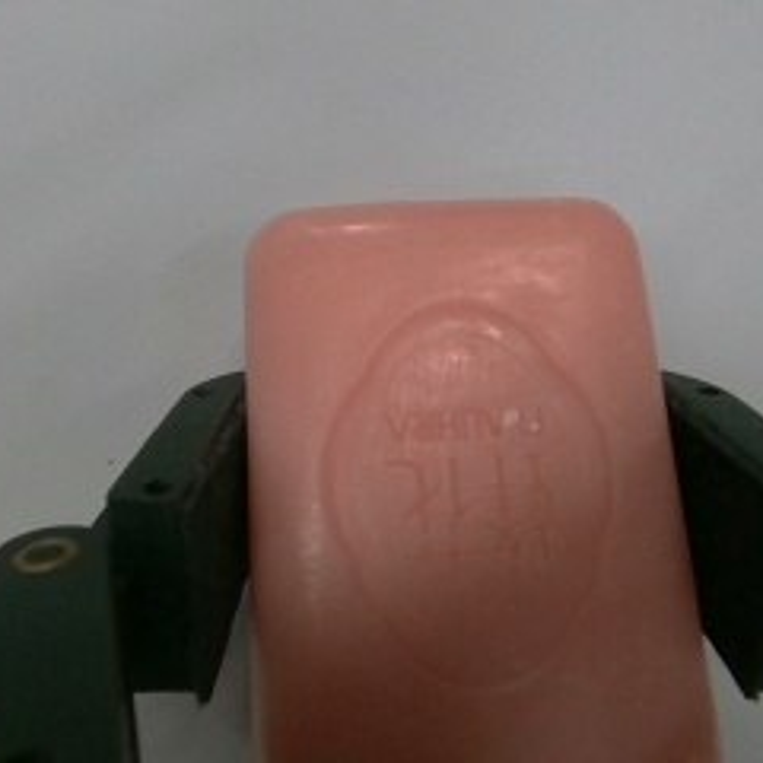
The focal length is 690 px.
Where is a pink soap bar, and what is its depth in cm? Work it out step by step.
Position in the image: (475, 608)
Endpoints: (252, 490), (672, 479)
Size in the image = √((672 − 252)² + (490 − 479)²) = 420 px
Physical size ≈ 4.7 cm
Distance = focal length × physical size / size in the image = 690 × 4.7 / 420 = 7.7 cm
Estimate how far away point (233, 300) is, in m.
0.116
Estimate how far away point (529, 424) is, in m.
0.075
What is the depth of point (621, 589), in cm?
7.2
